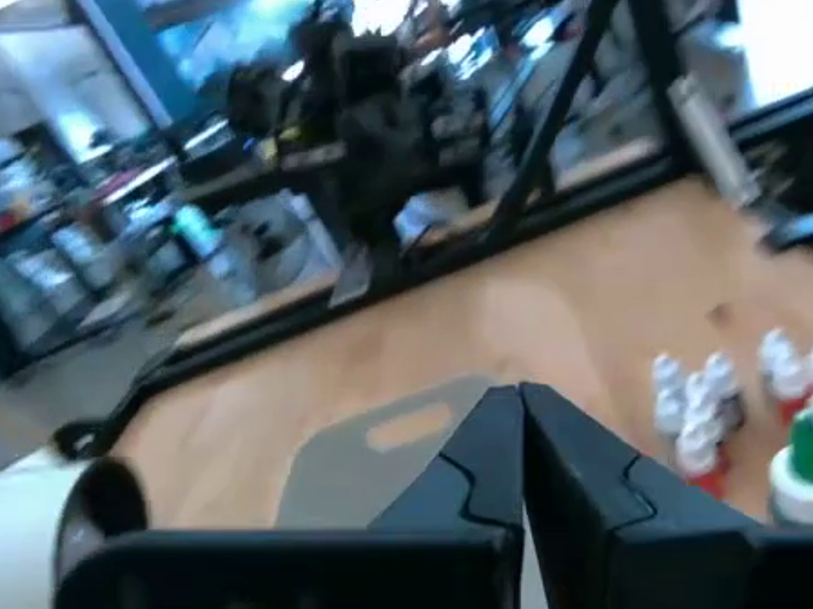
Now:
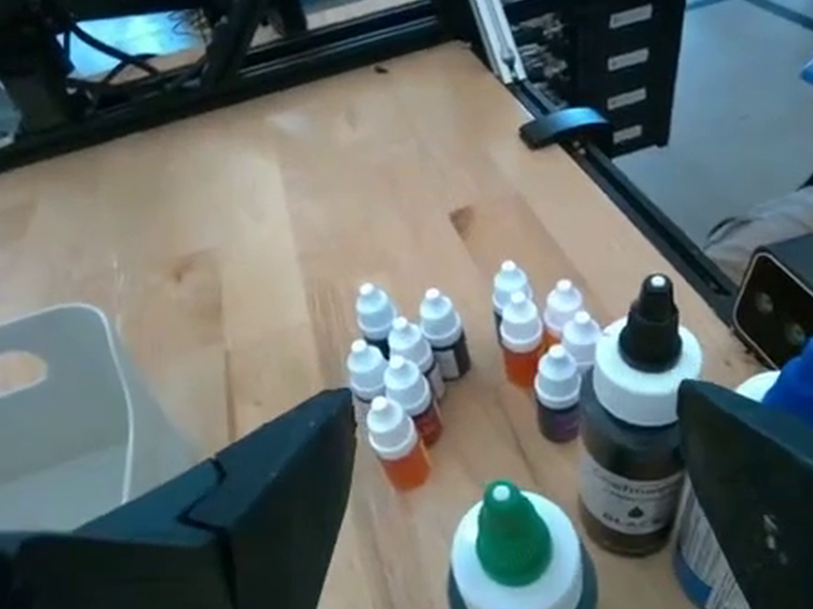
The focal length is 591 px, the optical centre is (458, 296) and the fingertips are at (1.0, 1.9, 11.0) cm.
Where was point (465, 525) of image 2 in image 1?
[780, 460]
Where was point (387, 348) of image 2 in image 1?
[684, 397]
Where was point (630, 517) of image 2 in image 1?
out of view
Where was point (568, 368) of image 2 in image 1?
out of view
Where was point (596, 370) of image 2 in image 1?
out of view
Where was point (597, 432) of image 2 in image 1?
out of view
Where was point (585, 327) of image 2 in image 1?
out of view
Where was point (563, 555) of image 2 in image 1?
out of view
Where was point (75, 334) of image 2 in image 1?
[475, 390]
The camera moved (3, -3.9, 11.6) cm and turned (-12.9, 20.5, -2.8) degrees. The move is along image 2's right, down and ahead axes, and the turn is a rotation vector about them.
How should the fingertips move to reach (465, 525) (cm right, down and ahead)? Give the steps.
In image 1: (780, 460)
Lens distortion: small
Without the rotation = (780, 460) rotated by (12.9, -20.5, 2.8) degrees = (531, 320)
Disparity in y = 320 - 525 = -205 px
Pixels from centre = 320 - 296 = 24 px
Depth = (focal length * move down - pixels from centre * move ahead) / disparity = (591 * (-3.9) - 24 * 11.6) / (-205) = (-2304.9 - 278.4) / (-205) = -2583.3 / (-205) = 12.6 cm
Right of the camera = (x - centre x) * depth / focal length = (465 - 458) * 12.6 / 591 = 0.1 cm
Down from the camera = (y - centre y) * depth / focal length = (525 - 296) * 12.6 / 591 = 4.9 cm
From the fingertips = (right, down, depth) - fingertips = (0.1, 4.9, 12.6) - (1.0, 1.9, 11.0) = (-0.9, 3.0, 1.6) cm
Would the fingertips close on that exact spot? no
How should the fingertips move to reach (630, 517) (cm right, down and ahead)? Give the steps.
In image 1: out of view, so can't triangulate
Depth ≈ 18.3 cm
Right of the camera = (x - centre x) * depth / focal length = (630 - 458) * 18.3 / 591 = 5.3 cm
Down from the camera = (y - centre y) * depth / focal length = (517 - 296) * 18.3 / 591 = 6.8 cm
From the fingertips = (right, down, depth) - fingertips = (5.3, 6.8, 18.3) - (1.0, 1.9, 11.0) = (4.3, 4.9, 7.3) cm
Would the fingertips close on that exact spot? no
